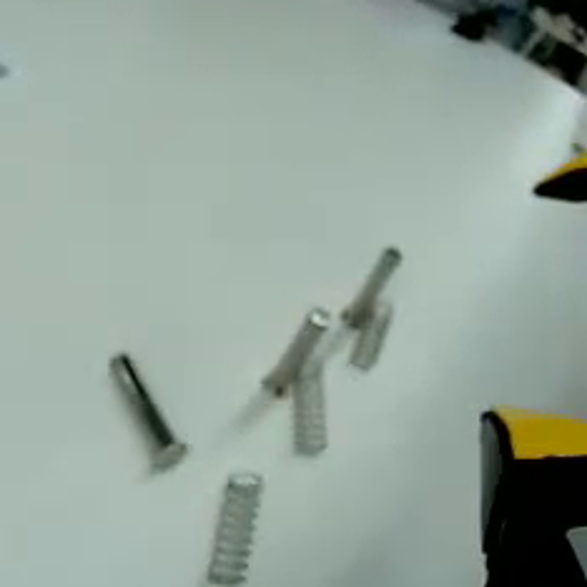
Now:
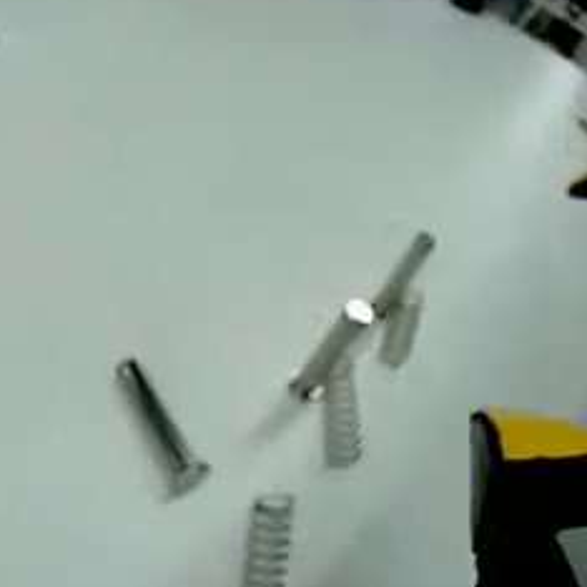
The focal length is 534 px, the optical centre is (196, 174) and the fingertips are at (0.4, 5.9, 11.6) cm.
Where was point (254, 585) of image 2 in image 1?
[222, 552]
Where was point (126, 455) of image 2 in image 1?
[117, 438]
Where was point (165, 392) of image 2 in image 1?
[154, 383]
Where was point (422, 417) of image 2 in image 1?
[392, 414]
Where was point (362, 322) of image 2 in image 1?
[325, 327]
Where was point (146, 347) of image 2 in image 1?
[137, 343]
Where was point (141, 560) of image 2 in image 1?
[126, 526]
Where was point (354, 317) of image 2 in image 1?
[317, 322]
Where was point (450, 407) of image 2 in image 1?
[418, 407]
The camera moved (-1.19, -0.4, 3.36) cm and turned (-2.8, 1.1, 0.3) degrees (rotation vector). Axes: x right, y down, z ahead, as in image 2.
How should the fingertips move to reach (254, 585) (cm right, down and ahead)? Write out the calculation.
Match in image 1: (222, 552)
Lens distortion: too large to triangulate
Depth ≈ 15.1 cm
Right of the camera ≈ 2.1 cm
Down from the camera ≈ 15.0 cm
Offset = (right, down, depth) − fingertips = (2.1, 15.0, 15.1) − (0.4, 5.9, 11.6) = (1.7, 9.1, 3.5) cm
Between the fingers? no
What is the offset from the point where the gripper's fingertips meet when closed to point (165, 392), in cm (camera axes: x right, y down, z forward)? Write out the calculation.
Match in image 1: (154, 383)
Lens distortion: large, but it mostly cancels out here
Corrected for the turn = (154, 383) rotated by (2.8, -1.1, -0.3) degrees = (146, 354)
Parallax in y = 354 − 392 = -38 px
Pixels from centre = 354 − 174 = 180 px
Depth = (focal length × move down − pixels from centre × move ahead) / parallax = (534 × (-0.4) − 180 × 3.36) / (-38) = (-213.6 − 604.8) / (-38) = -818.4 / (-38) = 21.5 cm
Right of the camera ≈ -1.3 cm
Down from the camera ≈ 9.4 cm
Offset = (right, down, depth) − fingertips = (-1.3, 9.4, 21.5) − (0.4, 5.9, 11.6) = (-1.7, 3.5, 9.9) cm
Between the fingers? no
